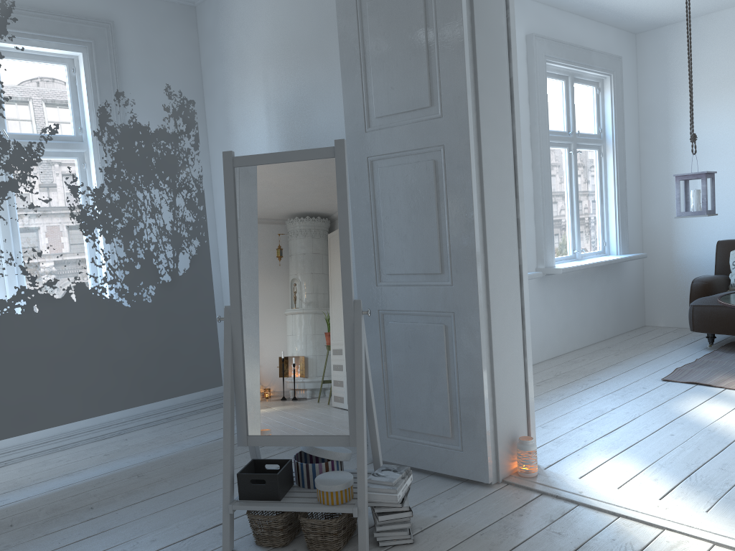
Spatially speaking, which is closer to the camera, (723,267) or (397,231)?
(397,231)

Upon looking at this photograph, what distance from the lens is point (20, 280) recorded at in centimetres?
369

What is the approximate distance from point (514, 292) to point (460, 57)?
1.04m

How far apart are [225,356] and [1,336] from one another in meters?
1.37

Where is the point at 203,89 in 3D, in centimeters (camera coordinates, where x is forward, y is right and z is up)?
(433, -112, 135)

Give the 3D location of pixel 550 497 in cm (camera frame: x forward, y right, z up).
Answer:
(263, 75, -87)

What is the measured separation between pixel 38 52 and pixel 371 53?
6.98ft

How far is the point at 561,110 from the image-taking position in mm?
5354

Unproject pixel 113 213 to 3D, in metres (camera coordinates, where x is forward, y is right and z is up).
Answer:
(3.42, -1.37, 0.40)

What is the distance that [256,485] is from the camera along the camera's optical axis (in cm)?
237

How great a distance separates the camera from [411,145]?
2.80 metres

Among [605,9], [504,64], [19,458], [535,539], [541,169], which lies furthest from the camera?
[605,9]

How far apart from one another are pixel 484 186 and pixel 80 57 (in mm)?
2666

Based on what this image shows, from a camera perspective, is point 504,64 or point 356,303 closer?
point 356,303

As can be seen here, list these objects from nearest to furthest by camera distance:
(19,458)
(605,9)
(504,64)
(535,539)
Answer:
(535,539)
(504,64)
(19,458)
(605,9)

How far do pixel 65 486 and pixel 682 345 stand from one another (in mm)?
4674

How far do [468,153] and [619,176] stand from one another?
3.68 m

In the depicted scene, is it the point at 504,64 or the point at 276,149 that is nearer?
the point at 504,64

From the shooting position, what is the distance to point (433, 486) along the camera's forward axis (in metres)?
2.82

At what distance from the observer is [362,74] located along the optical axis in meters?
2.92

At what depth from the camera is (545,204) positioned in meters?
4.96

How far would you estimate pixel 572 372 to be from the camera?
466cm

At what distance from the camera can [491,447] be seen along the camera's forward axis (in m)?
2.79
